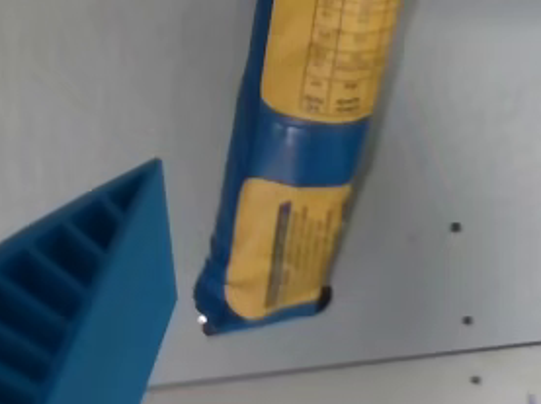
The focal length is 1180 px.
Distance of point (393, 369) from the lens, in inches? 16.0 in
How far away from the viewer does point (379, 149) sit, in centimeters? 36.8 cm
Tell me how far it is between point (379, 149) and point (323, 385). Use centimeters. 9.4 cm
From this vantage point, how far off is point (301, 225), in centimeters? 35.1 cm
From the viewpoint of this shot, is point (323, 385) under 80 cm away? yes
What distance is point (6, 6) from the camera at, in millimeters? 356 mm
